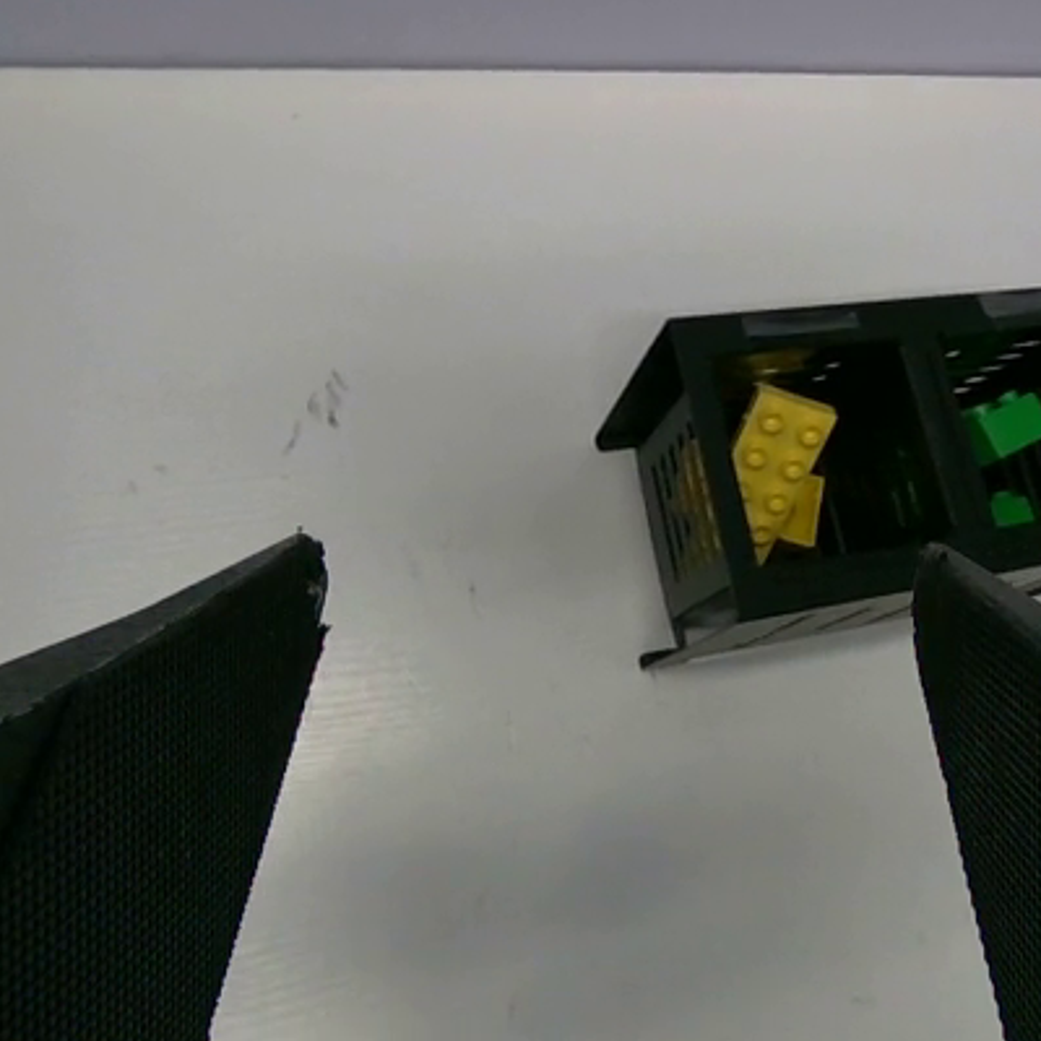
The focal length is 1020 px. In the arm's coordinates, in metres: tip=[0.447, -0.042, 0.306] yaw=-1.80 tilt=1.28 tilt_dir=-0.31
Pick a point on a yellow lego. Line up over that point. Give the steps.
Yellow lego: at (782, 430)
Where the gripper would land: (463, 742)
Error right in the picture: about 0.105 m
Error up in the picture: about 0.110 m
Picture right, in the arm's axes = (cos(yaw), sin(yaw)) = (cos(-1.80), sin(-1.80)) = (-0.227, -0.974)
Picture up, in the arm's axes = (-sin(yaw), cos(yaw)) = (0.974, -0.227)
Move = error right * picture right + error up * picture up = 0.105 * (-0.227, -0.974) + 0.110 * (0.974, -0.227) = (0.083, -0.127) m
New position = tip + move = (0.447, -0.042) + (0.083, -0.127) = (0.530, -0.169) m
Distance to move = sqrt(0.083^2 + (-0.127)^2) = 0.152 m
Already lined up (within 0.02 m)? 0.152 >= 0.02, so no
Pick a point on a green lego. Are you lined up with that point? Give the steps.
Green lego: at (1013, 422)
Where the gripper would land: (463, 742)
Error right in the picture: about 0.212 m
Error up in the picture: about 0.127 m
Picture right, in the arm's axes = (cos(yaw), sin(yaw)) = (cos(-1.80), sin(-1.80)) = (-0.227, -0.974)
Picture up, in the arm's axes = (-sin(yaw), cos(yaw)) = (0.974, -0.227)
Move = error right * picture right + error up * picture up = 0.212 * (-0.227, -0.974) + 0.127 * (0.974, -0.227) = (0.076, -0.235) m
New position = tip + move = (0.447, -0.042) + (0.076, -0.235) = (0.523, -0.277) m
Distance to move = sqrt(0.076^2 + (-0.235)^2) = 0.247 m
Lined up (within 0.02 m)? 0.247 >= 0.02, so no
